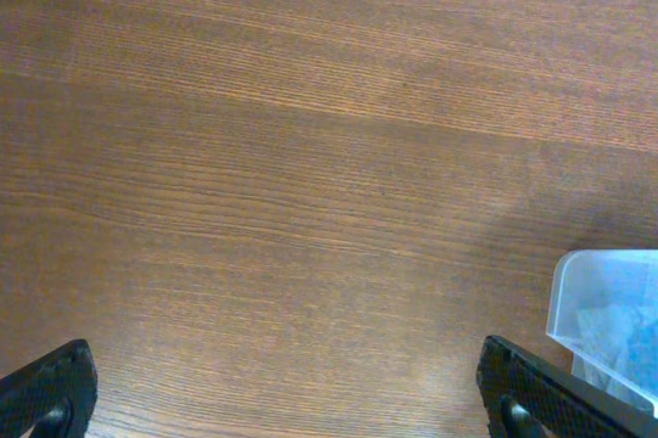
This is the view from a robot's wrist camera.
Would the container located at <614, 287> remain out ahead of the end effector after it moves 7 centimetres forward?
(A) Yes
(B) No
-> A
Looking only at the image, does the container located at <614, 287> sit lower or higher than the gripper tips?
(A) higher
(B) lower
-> A
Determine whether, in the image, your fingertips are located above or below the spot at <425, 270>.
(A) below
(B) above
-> A
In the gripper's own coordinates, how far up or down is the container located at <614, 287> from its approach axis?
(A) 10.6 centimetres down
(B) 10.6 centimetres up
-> A
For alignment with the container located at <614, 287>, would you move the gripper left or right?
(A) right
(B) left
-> A
